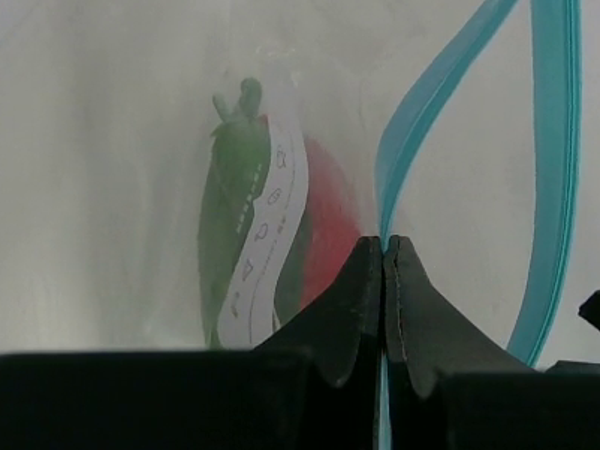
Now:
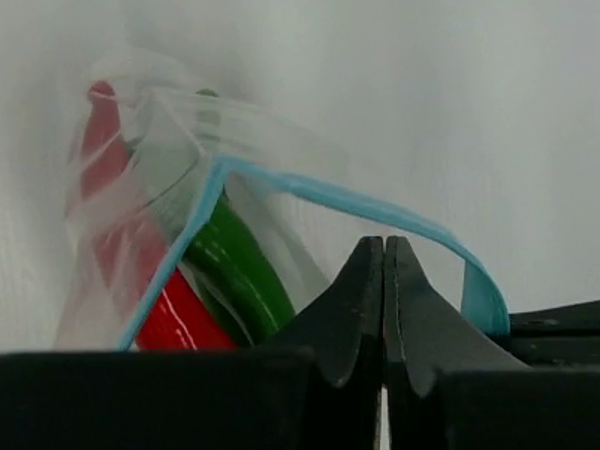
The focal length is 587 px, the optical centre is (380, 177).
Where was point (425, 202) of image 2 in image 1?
hidden
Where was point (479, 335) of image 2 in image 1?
on the gripper
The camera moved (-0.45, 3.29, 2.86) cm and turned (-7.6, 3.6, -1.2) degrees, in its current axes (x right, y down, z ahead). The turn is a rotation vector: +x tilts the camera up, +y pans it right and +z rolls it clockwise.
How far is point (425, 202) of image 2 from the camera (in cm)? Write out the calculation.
Same point in image 1: hidden, so can't triangulate
Depth: about 36.6 cm
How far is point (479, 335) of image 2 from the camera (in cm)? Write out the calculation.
Same point in image 1: it moves with the camera, so can't triangulate
Depth: about 8.5 cm
